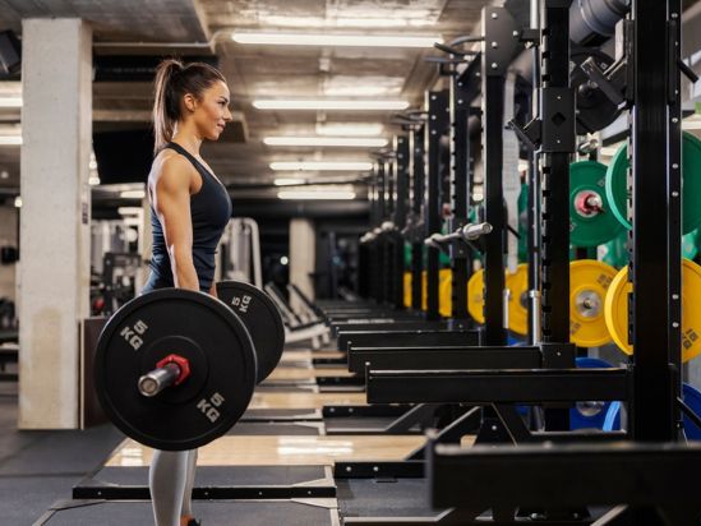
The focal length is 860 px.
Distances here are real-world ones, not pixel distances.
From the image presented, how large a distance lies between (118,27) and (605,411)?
11.0 ft

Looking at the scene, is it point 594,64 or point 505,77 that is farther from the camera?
point 505,77

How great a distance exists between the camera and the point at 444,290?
6399 mm

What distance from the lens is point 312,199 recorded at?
568 inches

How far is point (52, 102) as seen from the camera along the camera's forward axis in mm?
4631

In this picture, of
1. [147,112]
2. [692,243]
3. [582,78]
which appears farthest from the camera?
[147,112]

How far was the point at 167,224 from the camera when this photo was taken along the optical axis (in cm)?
206

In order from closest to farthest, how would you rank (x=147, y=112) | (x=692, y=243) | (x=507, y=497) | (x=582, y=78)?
(x=507, y=497), (x=582, y=78), (x=692, y=243), (x=147, y=112)

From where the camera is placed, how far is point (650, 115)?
2.17 metres

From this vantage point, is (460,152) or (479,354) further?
(460,152)

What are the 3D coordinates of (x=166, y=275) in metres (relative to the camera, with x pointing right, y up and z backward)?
(-0.47, -0.03, -2.18)

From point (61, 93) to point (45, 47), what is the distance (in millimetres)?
265

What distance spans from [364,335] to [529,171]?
1.23m

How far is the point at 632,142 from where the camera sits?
7.22 ft

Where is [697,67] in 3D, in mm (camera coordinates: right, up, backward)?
(1887, 1065, -4717)

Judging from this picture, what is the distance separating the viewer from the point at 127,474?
11.3 feet

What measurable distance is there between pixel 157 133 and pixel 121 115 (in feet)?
18.6

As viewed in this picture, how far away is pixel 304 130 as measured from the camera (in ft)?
30.7

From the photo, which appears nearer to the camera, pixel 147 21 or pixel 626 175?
pixel 626 175

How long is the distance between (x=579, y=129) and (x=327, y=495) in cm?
159

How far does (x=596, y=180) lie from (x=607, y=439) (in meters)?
1.28

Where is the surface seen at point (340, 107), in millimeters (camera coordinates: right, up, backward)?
(-93, 1409, -7847)

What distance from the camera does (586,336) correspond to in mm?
3405
